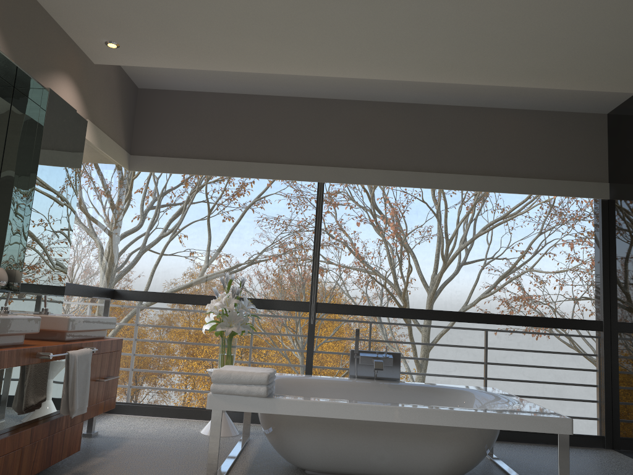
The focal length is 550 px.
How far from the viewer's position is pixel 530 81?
4.09 metres

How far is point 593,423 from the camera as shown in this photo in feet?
21.2

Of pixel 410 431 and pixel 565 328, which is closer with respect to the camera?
pixel 410 431

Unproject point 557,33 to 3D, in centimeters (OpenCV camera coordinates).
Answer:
(150, -123, 341)

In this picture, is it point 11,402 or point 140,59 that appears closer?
point 11,402

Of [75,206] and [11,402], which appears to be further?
[75,206]

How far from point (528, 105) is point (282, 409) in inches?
145

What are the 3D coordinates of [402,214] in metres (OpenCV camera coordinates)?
(2.63, -0.52, 16.72)

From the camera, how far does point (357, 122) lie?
5151mm

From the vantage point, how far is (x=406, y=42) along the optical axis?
3645 millimetres

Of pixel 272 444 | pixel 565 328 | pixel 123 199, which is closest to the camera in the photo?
pixel 272 444

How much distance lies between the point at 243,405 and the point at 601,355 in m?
7.35

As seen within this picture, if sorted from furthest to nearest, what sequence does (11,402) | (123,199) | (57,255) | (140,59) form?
(123,199) > (140,59) > (57,255) > (11,402)

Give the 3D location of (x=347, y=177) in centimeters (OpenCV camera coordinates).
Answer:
(29, -50, 506)

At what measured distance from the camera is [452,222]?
6.93 meters

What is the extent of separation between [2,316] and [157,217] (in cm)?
1887

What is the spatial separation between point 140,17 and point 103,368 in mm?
2306

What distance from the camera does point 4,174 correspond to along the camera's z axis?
3493mm

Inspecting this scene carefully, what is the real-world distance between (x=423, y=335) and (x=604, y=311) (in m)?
13.2

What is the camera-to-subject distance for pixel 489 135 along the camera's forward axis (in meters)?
5.11

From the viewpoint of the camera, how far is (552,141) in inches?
200

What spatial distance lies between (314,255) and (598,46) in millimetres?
2726

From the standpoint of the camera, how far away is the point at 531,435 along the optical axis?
4.72 m
